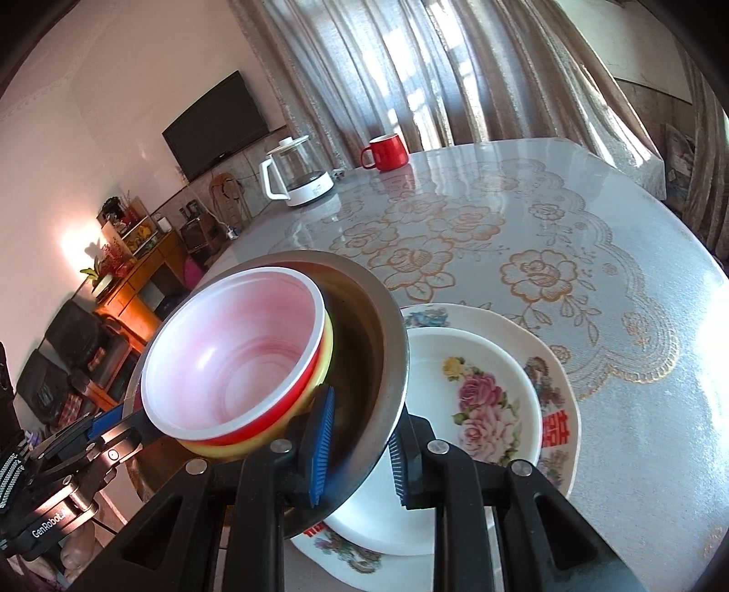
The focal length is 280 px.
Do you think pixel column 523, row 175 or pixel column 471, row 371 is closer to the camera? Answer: pixel column 471, row 371
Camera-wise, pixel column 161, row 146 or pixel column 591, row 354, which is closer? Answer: pixel column 591, row 354
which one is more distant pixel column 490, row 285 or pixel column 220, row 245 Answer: pixel column 220, row 245
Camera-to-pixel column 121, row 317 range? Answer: about 1.879 m
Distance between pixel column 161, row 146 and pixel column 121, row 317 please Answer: about 1.641 m
